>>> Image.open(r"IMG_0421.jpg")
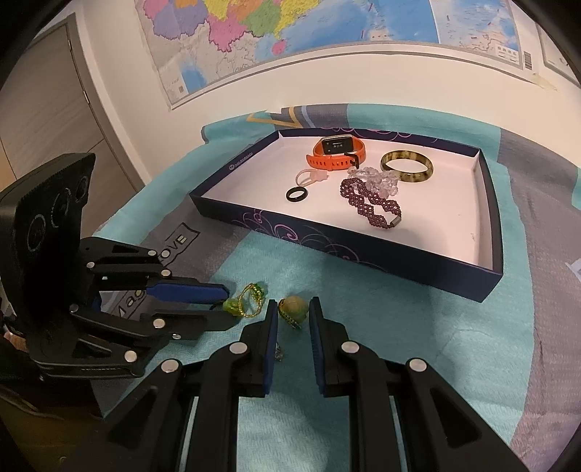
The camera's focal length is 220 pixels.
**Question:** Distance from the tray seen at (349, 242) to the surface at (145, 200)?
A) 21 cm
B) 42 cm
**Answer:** B

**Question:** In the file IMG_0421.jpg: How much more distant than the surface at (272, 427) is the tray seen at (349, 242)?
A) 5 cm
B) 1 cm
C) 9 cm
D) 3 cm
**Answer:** A

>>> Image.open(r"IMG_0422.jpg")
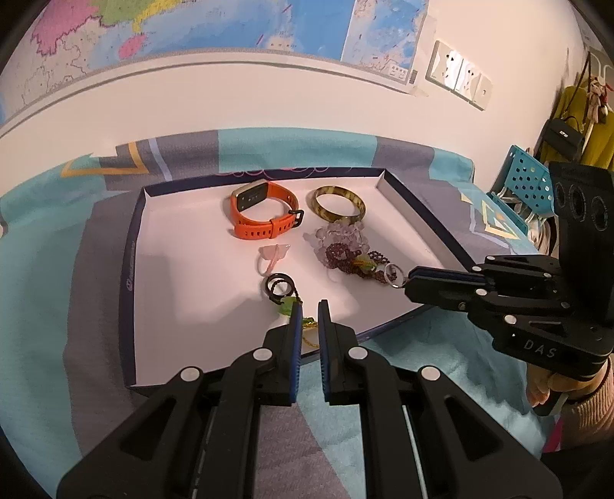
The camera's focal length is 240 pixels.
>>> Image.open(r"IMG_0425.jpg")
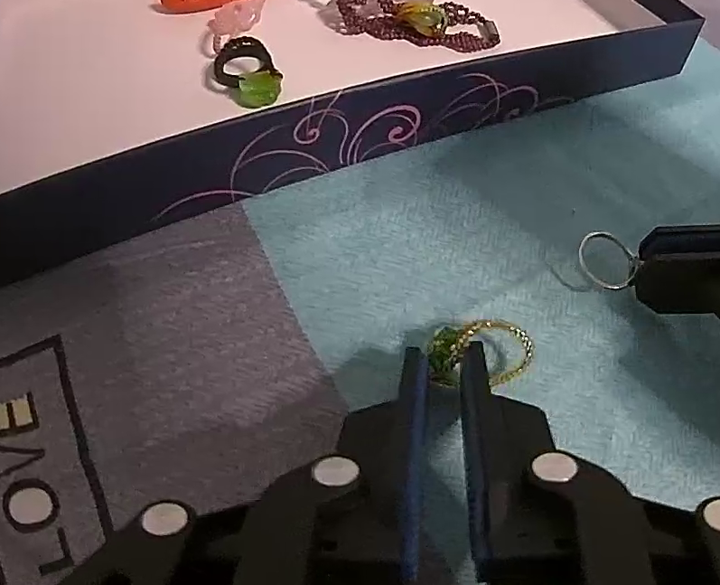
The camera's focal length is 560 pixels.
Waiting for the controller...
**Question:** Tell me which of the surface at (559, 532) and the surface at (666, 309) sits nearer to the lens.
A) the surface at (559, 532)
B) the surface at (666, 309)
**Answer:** A

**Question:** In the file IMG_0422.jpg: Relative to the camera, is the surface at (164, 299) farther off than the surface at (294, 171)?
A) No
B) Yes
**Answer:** A

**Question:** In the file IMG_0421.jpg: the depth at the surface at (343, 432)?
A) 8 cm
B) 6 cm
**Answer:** A

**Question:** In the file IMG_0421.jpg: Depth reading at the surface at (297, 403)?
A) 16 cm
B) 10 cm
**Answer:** B

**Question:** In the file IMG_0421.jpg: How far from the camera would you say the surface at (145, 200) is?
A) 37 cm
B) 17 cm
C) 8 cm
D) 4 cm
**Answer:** A

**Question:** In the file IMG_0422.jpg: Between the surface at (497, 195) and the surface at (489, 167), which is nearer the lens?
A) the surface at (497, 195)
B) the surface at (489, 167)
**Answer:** B

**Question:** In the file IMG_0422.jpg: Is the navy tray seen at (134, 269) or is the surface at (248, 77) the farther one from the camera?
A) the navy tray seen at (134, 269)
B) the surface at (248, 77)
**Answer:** B

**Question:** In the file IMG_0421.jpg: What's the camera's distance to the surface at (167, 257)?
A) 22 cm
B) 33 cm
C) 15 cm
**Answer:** A

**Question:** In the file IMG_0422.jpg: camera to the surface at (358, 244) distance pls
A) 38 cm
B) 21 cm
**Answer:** B

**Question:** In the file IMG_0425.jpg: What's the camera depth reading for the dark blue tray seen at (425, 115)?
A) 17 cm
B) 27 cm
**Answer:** A

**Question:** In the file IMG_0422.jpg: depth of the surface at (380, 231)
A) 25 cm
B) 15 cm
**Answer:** A

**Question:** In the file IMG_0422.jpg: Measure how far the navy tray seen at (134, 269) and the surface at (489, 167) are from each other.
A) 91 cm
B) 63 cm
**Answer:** A

